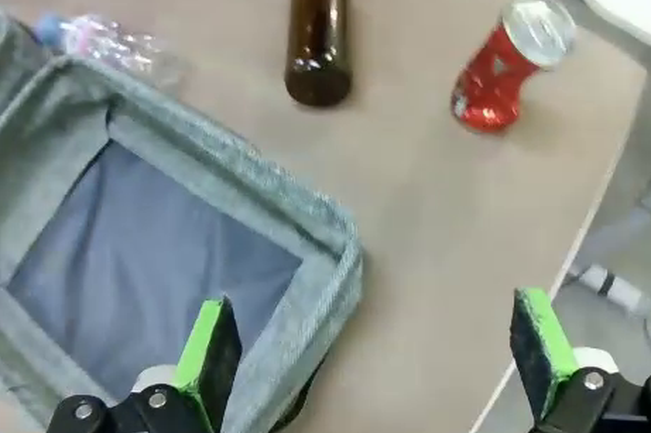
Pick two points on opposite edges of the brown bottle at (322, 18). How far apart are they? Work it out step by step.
Real span ≈ 4.5 cm
Edge pixels: (291, 18), (346, 18)
Span in pixels = 346 - 291 = 55 px
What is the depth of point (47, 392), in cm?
28.6
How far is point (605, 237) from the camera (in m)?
1.069
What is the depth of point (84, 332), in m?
0.332
